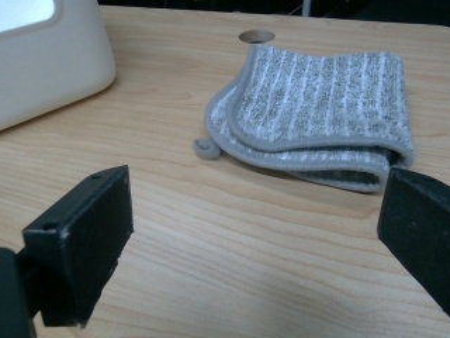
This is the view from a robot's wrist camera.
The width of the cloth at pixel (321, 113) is 151 mm.
